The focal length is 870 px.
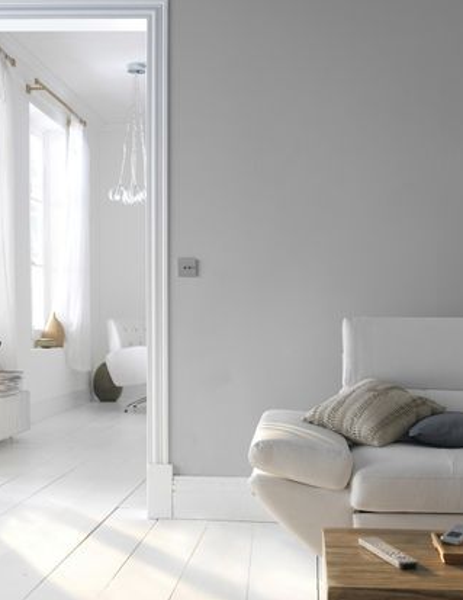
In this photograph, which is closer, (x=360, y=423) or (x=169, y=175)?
(x=360, y=423)

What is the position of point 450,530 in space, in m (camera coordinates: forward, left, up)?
(2.02, -0.51, -0.54)

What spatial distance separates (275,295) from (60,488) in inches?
60.1

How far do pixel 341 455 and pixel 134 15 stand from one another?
7.27ft

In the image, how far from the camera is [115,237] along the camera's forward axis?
30.3ft

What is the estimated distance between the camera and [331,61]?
3889mm

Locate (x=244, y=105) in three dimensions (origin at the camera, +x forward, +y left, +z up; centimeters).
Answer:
(390, -6, 85)

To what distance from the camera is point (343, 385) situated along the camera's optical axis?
3.57 m

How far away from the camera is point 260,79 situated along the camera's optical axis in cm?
390

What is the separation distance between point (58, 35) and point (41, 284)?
233 cm

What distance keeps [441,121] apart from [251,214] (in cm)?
91

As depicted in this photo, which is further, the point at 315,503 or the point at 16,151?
the point at 16,151

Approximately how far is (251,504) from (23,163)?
3971 mm

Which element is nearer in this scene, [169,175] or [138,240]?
[169,175]

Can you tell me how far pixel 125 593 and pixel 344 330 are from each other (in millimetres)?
1429

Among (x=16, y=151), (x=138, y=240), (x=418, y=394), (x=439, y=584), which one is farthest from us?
(x=138, y=240)

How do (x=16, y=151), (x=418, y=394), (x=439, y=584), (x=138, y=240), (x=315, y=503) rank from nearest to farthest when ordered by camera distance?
(x=439, y=584), (x=315, y=503), (x=418, y=394), (x=16, y=151), (x=138, y=240)

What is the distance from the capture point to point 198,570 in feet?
9.84

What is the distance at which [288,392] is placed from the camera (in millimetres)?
3851

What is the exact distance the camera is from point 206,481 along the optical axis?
12.6 ft

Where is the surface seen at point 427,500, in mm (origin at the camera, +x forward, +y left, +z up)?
(2738, -619, -632)

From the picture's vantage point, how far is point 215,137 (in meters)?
3.90

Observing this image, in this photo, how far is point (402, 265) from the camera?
3.84 metres
